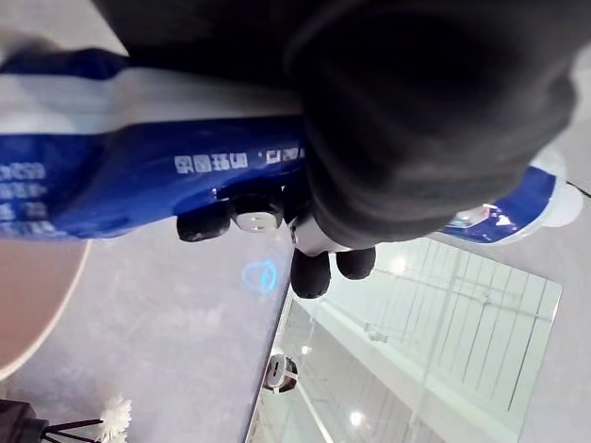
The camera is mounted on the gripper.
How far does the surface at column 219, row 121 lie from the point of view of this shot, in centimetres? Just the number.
8.1
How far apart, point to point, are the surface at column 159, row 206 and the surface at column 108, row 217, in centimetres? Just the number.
1.3
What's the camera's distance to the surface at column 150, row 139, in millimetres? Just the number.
76
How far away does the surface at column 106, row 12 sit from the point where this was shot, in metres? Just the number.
0.068
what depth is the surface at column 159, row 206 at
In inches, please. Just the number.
3.3
